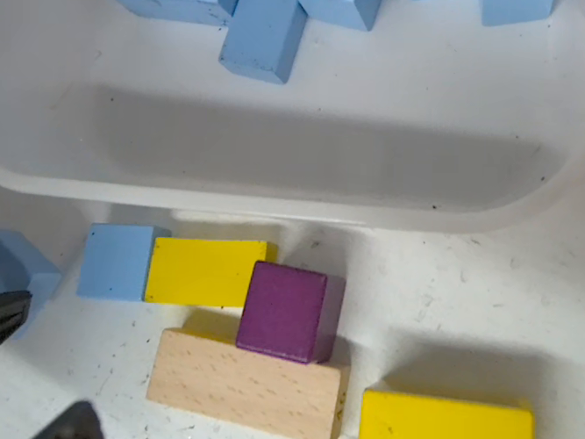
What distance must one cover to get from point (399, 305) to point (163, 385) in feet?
0.312

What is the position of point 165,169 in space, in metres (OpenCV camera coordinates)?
(-0.055, -0.024, 0.285)

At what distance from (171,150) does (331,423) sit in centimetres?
13.2

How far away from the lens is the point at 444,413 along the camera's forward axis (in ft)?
0.674

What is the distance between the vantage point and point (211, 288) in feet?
0.841

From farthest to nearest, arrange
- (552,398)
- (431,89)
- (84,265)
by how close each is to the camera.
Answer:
1. (84,265)
2. (431,89)
3. (552,398)

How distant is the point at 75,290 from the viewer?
0.293 meters

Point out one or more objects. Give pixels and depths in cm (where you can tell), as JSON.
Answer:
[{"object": "yellow block", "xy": [203, 271], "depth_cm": 25.9}, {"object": "blue block", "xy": [112, 262], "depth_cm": 27.2}, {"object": "white tub", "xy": [289, 203]}]

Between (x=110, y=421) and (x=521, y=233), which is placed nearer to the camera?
(x=521, y=233)

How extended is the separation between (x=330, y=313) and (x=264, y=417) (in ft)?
0.137

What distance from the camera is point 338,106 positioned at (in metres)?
0.261

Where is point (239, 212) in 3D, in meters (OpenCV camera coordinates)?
(-0.015, -0.004, 0.199)

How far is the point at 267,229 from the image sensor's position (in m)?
0.266

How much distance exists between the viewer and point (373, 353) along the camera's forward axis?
243 millimetres

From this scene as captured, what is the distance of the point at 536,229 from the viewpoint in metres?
0.227

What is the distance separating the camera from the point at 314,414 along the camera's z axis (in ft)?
0.769

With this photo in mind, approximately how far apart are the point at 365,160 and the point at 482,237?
0.058m
